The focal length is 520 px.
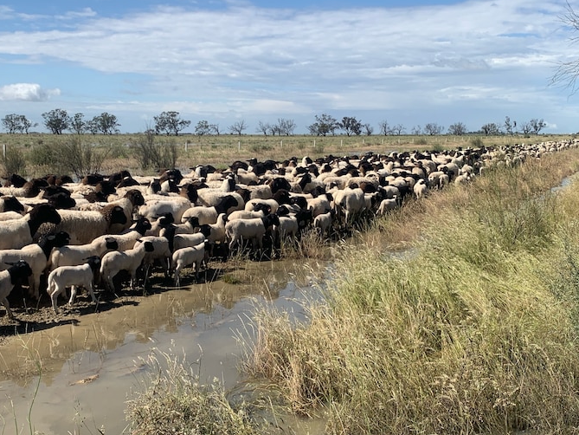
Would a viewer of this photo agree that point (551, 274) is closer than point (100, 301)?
Yes

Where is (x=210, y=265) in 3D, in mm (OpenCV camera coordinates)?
(-1759, 1069, 11577)

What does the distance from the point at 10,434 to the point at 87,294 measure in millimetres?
4377

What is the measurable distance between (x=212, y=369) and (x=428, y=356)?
2652 millimetres

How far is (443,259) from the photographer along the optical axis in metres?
7.86

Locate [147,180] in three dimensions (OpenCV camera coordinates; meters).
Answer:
(-4.67, -1.21, 16.96)

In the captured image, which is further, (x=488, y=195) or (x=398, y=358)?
(x=488, y=195)

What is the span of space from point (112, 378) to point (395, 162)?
900 inches

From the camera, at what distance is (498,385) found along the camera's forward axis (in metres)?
4.82

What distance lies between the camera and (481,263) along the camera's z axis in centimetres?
802

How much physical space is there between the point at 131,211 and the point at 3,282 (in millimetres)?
4906

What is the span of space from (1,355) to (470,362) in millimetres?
5726

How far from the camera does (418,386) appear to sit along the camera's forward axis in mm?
4899

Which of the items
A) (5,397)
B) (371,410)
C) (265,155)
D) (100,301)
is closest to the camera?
(371,410)

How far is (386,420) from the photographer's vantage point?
4676mm

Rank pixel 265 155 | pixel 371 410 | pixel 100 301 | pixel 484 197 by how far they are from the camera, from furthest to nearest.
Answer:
pixel 265 155 → pixel 484 197 → pixel 100 301 → pixel 371 410

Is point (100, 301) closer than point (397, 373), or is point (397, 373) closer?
point (397, 373)

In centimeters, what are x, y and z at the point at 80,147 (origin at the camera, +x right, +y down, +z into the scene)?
(-1151, -383, 2819)

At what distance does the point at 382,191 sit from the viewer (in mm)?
17185

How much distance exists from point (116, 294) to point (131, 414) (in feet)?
16.9

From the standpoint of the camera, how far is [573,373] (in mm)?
4932

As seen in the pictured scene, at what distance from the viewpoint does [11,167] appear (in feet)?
88.3

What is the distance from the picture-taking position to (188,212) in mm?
12461
